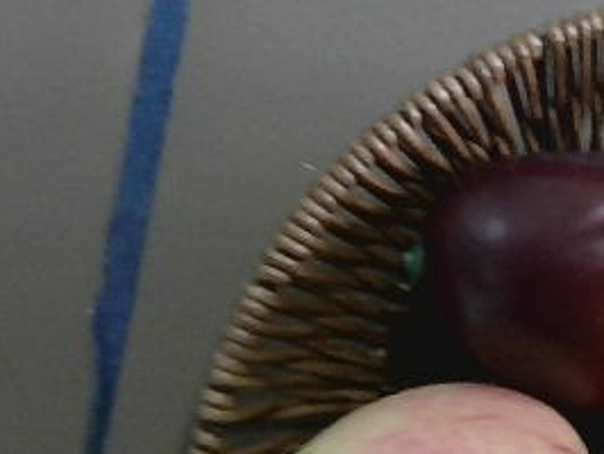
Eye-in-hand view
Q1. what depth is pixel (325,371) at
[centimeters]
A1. 25.9 cm

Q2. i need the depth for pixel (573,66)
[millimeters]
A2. 233 mm

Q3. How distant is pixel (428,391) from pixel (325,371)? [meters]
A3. 0.039 m

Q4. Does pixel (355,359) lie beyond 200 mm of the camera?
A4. Yes

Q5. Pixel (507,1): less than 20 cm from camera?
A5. No

